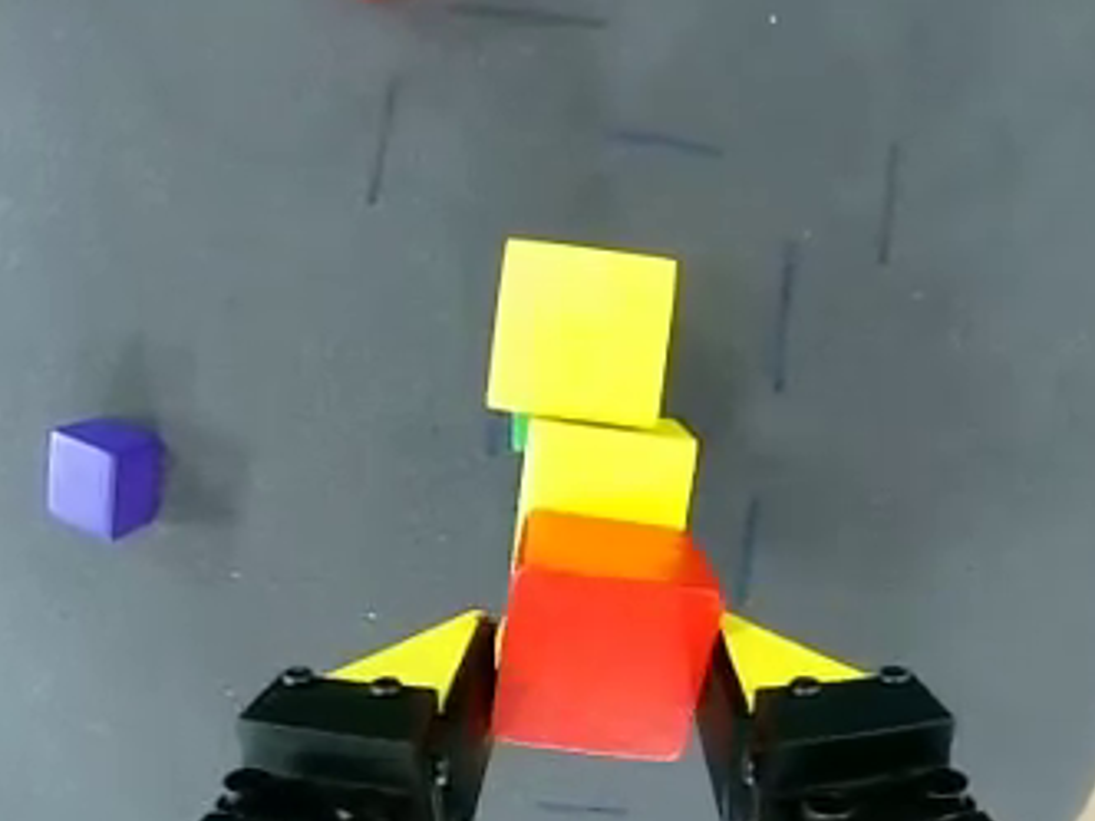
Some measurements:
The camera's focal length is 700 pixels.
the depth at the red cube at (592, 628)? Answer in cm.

~9 cm

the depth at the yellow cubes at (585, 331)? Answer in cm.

~12 cm

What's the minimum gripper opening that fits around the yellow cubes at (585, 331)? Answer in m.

~0.03 m

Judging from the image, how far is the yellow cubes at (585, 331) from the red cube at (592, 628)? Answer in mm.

~52 mm

